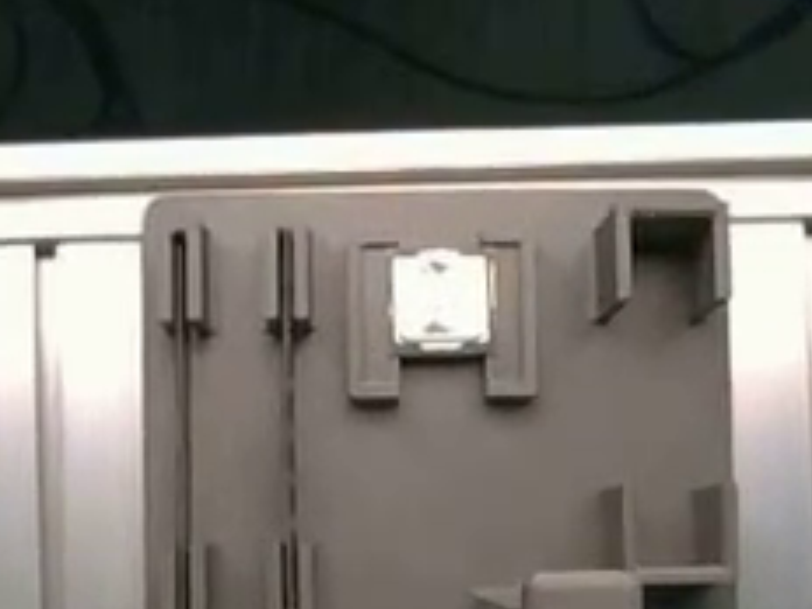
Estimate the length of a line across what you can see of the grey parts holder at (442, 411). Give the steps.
Real span ≈ 19.8 cm
Edge pixels: (148, 506), (733, 495)
Span in pixels = √((733 − 148)² + (506 − 495)²) = 585 px
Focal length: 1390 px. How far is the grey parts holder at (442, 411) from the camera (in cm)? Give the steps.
Distance = focal length × real span ÷ span in pixels = 1390 × 19.8 ÷ 585 = 47.0 cm
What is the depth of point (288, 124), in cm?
129.0
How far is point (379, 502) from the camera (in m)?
0.48
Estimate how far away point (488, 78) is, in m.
1.29
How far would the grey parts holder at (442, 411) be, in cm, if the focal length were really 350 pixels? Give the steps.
Distance = focal length × real span ÷ span in pixels = 350 × 19.8 ÷ 585 = 11.8 cm
